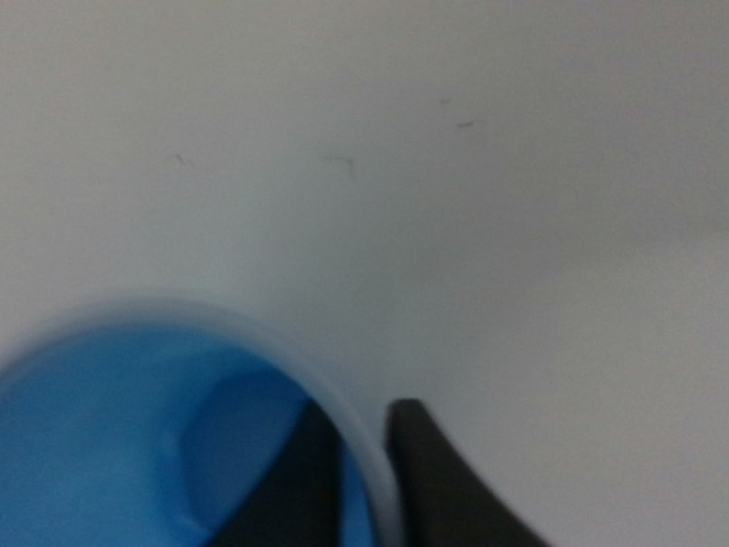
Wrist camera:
**How far is the cup at <143, 441> from me, looking through this camera? Reply in plain English.**
Depth: 15.7 centimetres.

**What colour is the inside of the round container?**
The inside is blue.

**The point at <322, 218> from the cup at <143, 441>, distance? Reply in plain English.**
~6.7 centimetres

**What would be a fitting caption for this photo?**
A blurry close-up of a round container beside dark gripper fingers over a pale surface.

**How far is the point at <386, 224> from where the picture was taken? Reply in plain English.**
It's 15.8 centimetres away.

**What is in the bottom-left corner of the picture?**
It is a round, open container, such as a cup or bowl, with a pale rim.

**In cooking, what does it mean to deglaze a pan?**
It means adding liquid to a hot pan to loosen the browned bits stuck to the bottom.

